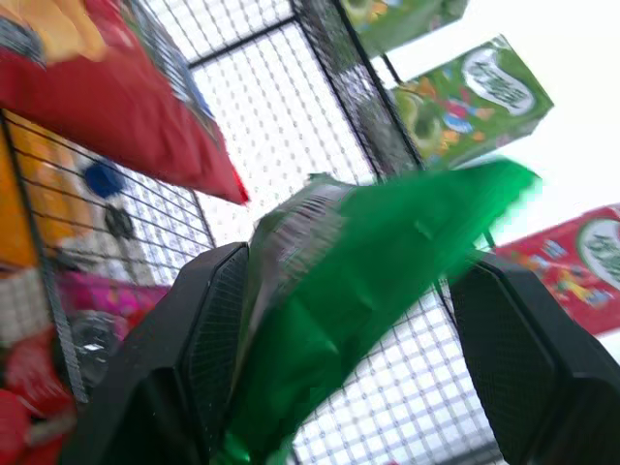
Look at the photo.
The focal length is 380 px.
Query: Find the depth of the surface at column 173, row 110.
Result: 19.0 centimetres
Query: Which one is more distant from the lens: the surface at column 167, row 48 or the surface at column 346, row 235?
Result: the surface at column 167, row 48
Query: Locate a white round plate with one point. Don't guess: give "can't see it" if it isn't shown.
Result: can't see it
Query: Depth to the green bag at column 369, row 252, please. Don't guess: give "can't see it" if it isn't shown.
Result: 7.3 centimetres
